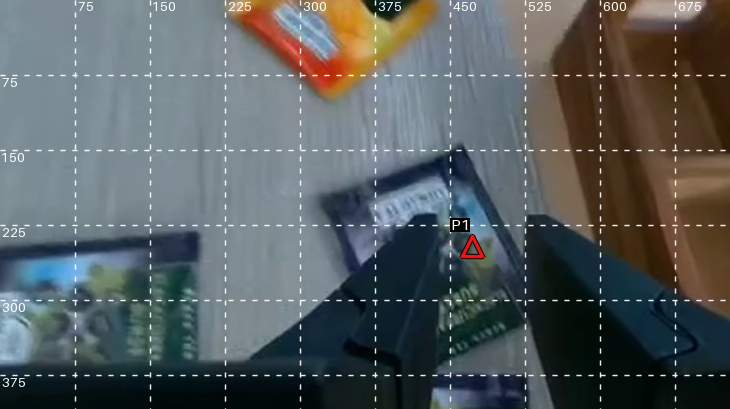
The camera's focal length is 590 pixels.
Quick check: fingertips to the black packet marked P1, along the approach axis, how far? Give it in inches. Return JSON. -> {"answer_in": 4.2}
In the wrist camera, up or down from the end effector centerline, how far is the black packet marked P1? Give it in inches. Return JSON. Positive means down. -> {"down_in": 2.6}
